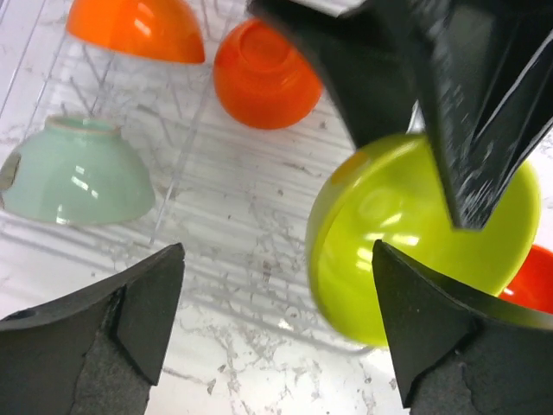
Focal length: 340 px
From the tips of the fingers, how far is it to the pale green bowl at x=73, y=173?
18.9 cm.
Tell me whether the rack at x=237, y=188 sits left of the fingers.
Yes.
how far r the fingers from the orange bowl at x=268, y=86
19.6 cm.
Still short of the rack after the jaws advance 40 cm straight ahead?
No.
